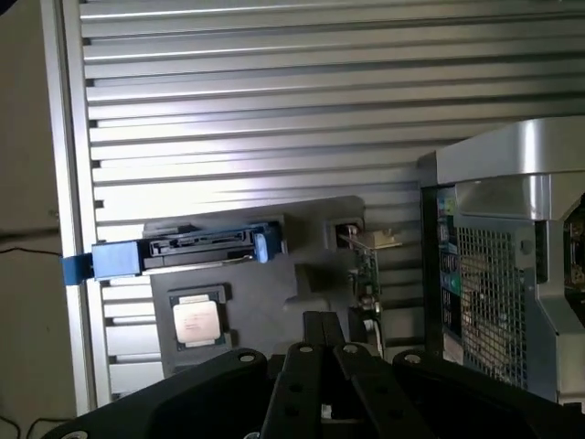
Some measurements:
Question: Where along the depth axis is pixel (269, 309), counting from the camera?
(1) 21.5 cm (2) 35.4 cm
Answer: 2

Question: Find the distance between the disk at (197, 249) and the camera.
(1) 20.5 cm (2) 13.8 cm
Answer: 1

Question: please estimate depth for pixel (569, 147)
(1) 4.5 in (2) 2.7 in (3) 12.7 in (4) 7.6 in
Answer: 4

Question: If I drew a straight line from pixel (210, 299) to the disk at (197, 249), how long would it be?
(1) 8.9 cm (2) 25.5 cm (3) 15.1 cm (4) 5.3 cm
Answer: 3

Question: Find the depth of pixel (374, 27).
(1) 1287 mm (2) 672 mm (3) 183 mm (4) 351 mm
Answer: 4

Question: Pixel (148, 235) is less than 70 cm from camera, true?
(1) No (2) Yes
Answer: 2

